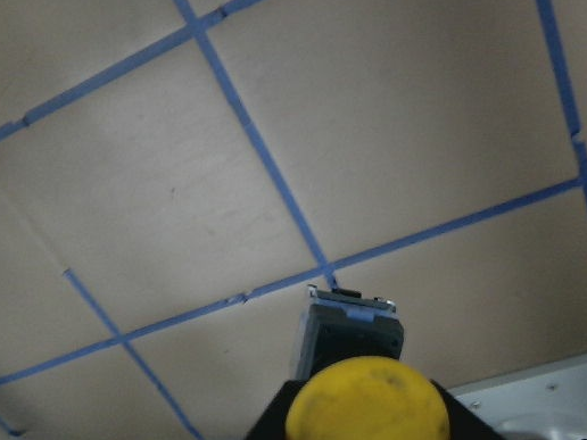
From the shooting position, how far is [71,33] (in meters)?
0.420

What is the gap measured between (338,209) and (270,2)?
179mm

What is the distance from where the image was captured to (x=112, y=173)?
480 mm

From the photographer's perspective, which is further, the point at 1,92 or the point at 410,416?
the point at 1,92

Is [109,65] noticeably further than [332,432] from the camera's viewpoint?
Yes

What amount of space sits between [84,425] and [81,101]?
0.427m

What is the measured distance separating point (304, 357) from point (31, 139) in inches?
15.13

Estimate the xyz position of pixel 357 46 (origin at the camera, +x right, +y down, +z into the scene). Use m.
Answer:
(0.048, -0.130, 0.394)

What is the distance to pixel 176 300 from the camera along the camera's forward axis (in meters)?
0.547

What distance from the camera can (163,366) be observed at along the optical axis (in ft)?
1.965

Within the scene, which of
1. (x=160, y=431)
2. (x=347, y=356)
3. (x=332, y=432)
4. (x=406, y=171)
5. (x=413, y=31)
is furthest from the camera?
(x=160, y=431)

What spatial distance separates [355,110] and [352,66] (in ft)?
0.116

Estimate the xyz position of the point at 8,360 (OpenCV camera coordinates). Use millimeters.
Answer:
(-329, 163, 628)

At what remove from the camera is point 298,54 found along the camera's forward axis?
403 millimetres

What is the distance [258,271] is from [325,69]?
20.5cm

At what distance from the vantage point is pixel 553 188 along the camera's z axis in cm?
42.8

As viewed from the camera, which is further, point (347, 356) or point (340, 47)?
point (340, 47)

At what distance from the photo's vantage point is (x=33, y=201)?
50.8 centimetres

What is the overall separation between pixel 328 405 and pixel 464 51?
0.325 meters

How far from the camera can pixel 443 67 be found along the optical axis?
39.2 cm

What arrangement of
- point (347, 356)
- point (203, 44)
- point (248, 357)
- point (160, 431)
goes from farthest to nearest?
point (160, 431) > point (248, 357) > point (203, 44) > point (347, 356)

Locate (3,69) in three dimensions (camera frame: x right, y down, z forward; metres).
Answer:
(-0.237, -0.123, 0.444)

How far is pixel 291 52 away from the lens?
0.403 m
